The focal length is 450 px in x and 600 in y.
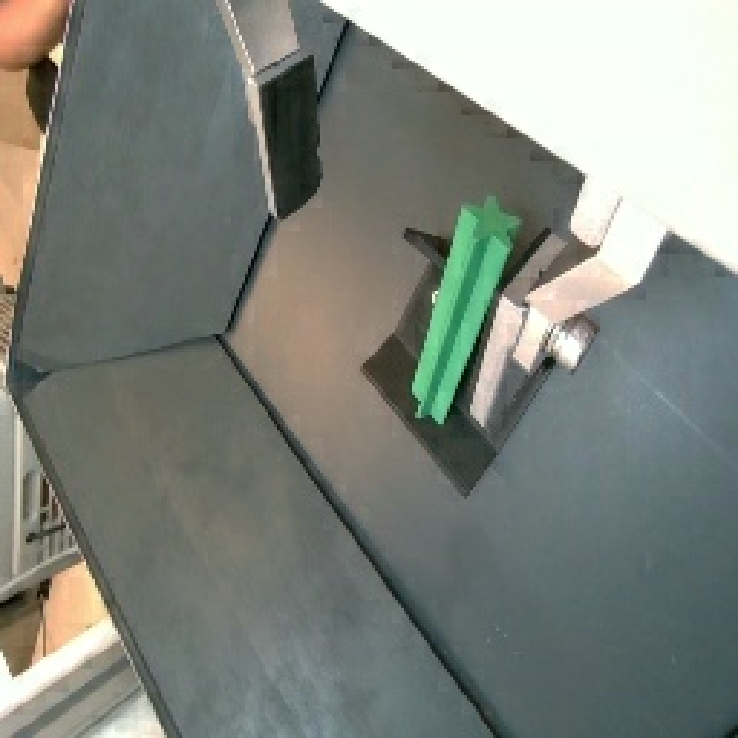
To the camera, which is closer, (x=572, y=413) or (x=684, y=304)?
(x=684, y=304)

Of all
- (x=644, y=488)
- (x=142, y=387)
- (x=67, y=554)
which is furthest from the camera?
(x=67, y=554)

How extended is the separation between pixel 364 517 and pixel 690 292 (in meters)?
0.305

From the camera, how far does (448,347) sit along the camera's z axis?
0.323 metres

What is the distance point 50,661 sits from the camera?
440 mm

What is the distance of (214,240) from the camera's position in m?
0.477

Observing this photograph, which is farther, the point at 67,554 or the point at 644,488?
the point at 67,554

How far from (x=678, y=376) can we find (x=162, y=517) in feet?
1.507

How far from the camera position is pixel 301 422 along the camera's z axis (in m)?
0.482

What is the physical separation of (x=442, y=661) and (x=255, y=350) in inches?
12.15

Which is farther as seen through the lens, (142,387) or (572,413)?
(142,387)

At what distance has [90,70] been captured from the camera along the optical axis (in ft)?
1.336

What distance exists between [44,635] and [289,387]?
8.100ft

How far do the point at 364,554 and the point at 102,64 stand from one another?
421 millimetres

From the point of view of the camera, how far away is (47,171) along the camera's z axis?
0.443 meters

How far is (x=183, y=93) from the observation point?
16.54 inches

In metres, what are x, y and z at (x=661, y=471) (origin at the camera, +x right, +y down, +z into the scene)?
(0.213, 0.054, 0.315)

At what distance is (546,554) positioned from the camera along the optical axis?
36.1cm

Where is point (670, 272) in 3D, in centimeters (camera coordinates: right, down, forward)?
(21.1, -4.9, 30.4)

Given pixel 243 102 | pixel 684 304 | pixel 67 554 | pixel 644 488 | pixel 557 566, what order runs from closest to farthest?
pixel 684 304 → pixel 644 488 → pixel 557 566 → pixel 243 102 → pixel 67 554

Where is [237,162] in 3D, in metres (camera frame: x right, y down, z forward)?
(-0.123, -0.155, 0.449)

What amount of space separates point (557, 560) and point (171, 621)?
34.8 cm

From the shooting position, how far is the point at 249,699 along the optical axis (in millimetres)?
397
